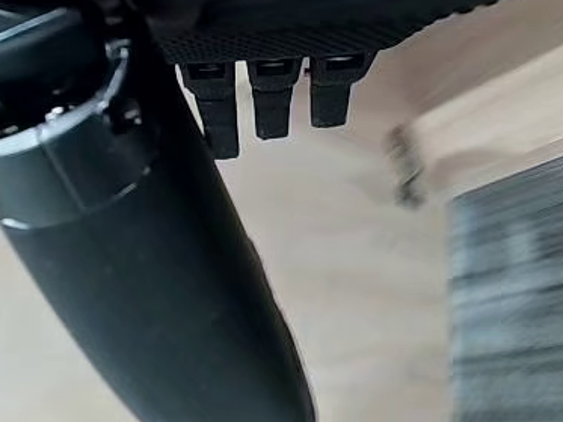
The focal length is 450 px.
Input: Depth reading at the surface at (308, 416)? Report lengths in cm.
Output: 9.2 cm, roughly.
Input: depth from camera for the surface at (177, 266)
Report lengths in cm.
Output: The surface at (177, 266) sits about 6.4 cm away.
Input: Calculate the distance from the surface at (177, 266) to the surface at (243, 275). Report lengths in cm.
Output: Somewhere around 1.3 cm.
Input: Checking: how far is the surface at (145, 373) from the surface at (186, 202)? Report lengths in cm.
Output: My estimate is 3.0 cm.
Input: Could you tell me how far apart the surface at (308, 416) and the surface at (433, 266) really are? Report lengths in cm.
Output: It comes to 51.3 cm.
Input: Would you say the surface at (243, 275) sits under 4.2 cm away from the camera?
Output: no
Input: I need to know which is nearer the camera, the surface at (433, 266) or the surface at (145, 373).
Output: Should be the surface at (145, 373).
